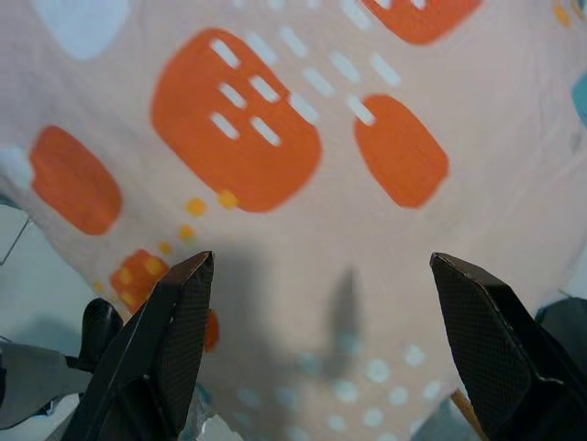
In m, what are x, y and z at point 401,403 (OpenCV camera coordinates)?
(0.056, 0.099, 0.195)

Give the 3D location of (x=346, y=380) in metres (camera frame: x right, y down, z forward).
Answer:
(0.026, 0.083, 0.187)

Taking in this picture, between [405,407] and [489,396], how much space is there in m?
0.133

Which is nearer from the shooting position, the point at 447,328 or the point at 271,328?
the point at 447,328

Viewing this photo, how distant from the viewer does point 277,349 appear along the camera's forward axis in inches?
7.15

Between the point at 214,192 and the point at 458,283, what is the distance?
4.37 inches

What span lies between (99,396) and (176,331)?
18 mm

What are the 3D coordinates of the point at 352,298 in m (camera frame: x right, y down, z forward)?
(0.029, 0.041, 0.184)

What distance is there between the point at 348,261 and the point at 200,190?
0.077m

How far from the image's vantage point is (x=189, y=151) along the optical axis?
168mm

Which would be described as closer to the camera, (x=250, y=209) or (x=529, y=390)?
(x=529, y=390)

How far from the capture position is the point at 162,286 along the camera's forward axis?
0.086 metres

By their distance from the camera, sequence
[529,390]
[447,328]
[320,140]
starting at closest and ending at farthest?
[529,390] < [447,328] < [320,140]

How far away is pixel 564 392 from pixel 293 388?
14.0 cm

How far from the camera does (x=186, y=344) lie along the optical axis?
8.3cm

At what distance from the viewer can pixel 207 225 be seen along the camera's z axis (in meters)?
0.171

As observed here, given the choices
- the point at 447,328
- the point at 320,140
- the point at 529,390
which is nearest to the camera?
the point at 529,390

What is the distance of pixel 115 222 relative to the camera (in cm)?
17.9

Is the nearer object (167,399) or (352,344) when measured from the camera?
(167,399)

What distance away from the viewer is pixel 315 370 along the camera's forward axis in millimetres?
184

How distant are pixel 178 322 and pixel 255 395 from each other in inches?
5.09

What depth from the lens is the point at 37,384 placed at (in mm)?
403

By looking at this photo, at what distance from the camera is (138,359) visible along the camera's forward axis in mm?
69
